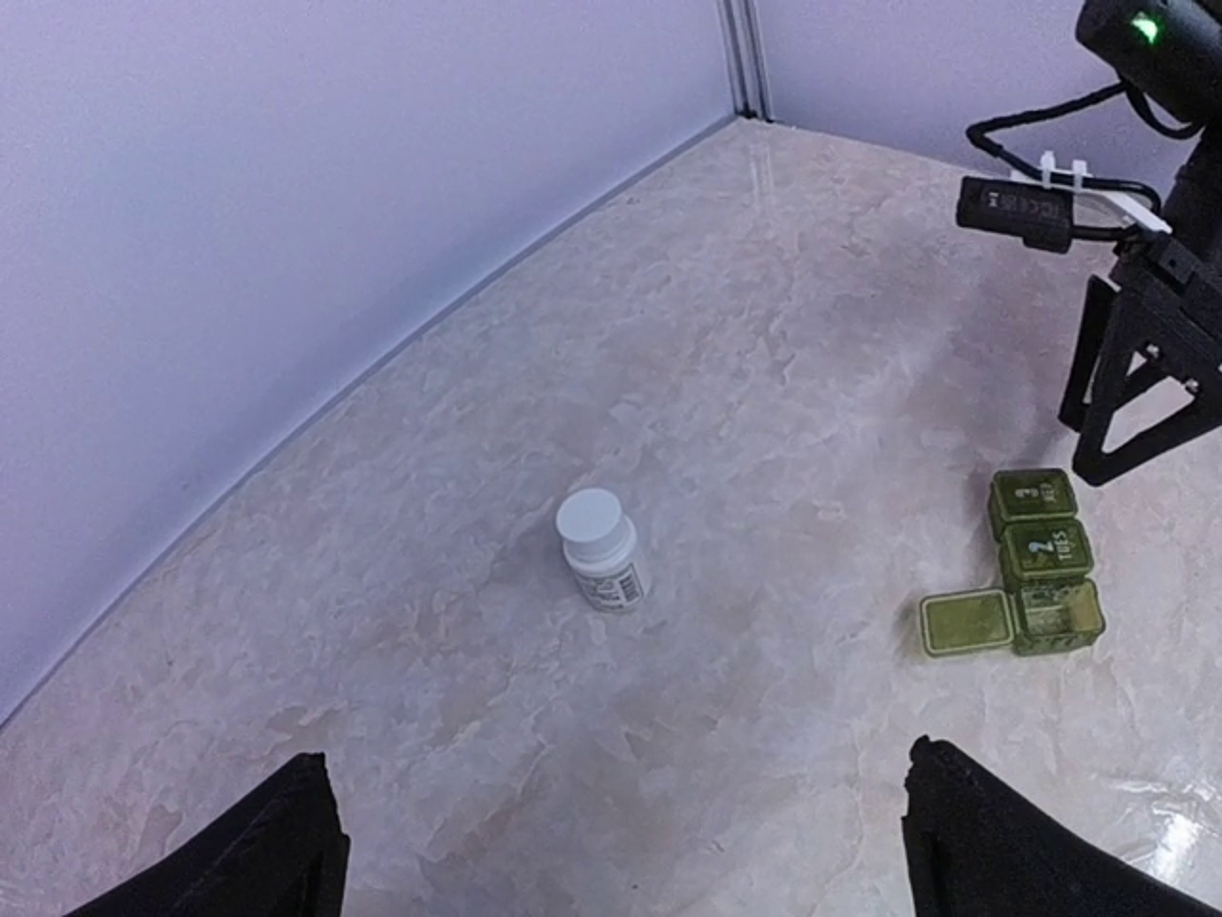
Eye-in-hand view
Q: Pushing it away from the image centre, which direction does the box at 1058,616 go: right or left?
A: Right
Q: On a mirror-reversed display of this view, which side of the lid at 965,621 would the small white pill bottle at 596,530 show up on, left or right?
A: Right
Q: With the least rotation, the arm should get the lid off the edge of the image. Should the camera yaw left or right?
A: Left
